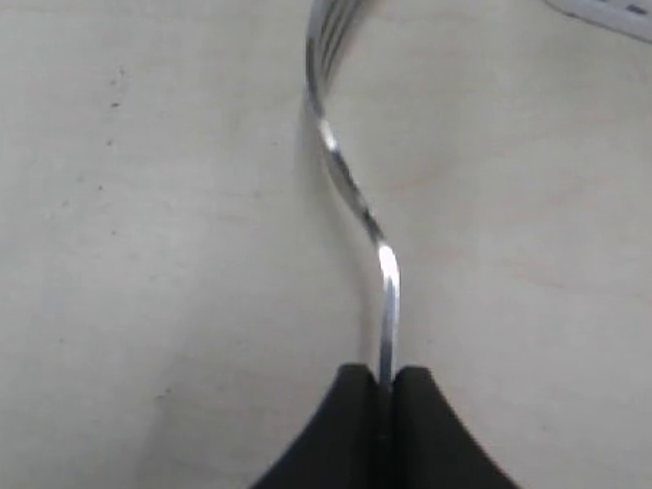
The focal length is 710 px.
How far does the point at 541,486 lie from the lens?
14.1cm

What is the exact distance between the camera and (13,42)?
0.457ft

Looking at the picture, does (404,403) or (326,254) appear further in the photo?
(326,254)

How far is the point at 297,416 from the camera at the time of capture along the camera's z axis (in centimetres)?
13.7

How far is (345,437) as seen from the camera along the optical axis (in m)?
0.09

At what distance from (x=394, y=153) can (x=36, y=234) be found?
7.0 cm

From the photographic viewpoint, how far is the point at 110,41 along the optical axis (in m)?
0.14

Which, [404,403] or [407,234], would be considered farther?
[407,234]

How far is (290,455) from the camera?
8.7 cm

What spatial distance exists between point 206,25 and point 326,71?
0.03 m

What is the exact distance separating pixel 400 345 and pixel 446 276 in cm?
1.7

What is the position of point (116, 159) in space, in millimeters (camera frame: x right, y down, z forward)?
(-40, -16, 139)

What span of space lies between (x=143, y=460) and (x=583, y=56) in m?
0.12

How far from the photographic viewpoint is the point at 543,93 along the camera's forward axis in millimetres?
153

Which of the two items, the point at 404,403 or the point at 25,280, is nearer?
the point at 404,403

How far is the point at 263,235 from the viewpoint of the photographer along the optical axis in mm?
141

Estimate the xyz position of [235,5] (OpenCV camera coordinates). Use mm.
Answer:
(-18, -49, 146)

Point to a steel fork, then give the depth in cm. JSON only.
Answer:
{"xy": [338, 168], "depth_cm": 14.5}
